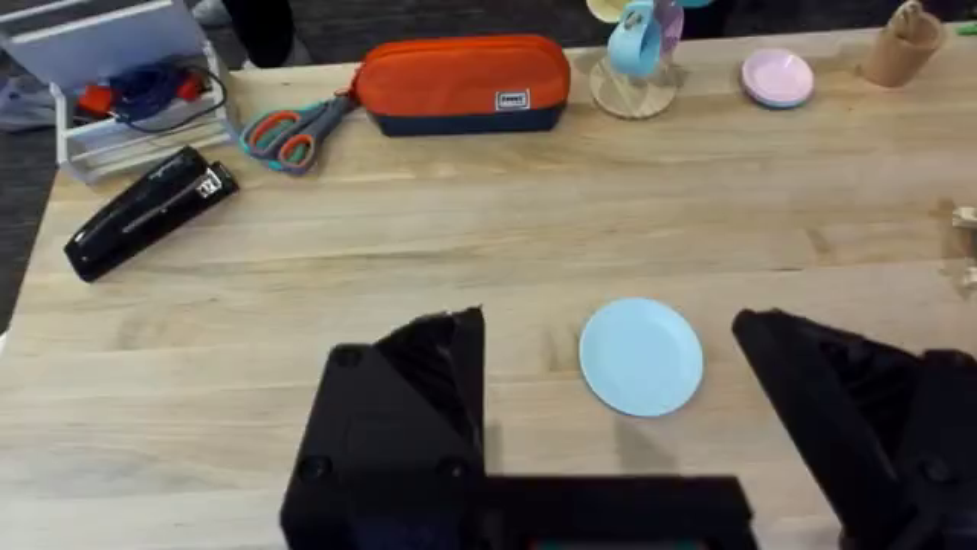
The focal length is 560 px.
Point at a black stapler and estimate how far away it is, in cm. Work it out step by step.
Location: (150, 213)
Edge pixels: (130, 186), (162, 236)
Apparent span = √((162 − 130)² + (236 − 186)²) = 59 px
Actual span ≈ 6.2 cm
Depth = focal length × actual span / apparent span = 560 × 6.2 / 59 = 58.8 cm
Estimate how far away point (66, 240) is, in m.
0.612
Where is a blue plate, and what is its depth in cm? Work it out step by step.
Location: (641, 355)
Edge pixels: (579, 364), (703, 350)
Apparent span = √((703 − 579)² + (364 − 350)²) = 125 px
Actual span ≈ 11.7 cm
Depth = focal length × actual span / apparent span = 560 × 11.7 / 125 = 52.4 cm
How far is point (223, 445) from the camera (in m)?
0.517
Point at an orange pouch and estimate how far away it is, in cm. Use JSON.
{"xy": [463, 81], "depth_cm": 59.1}
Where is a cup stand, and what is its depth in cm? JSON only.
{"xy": [634, 100], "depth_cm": 64.6}
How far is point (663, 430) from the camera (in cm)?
50.5
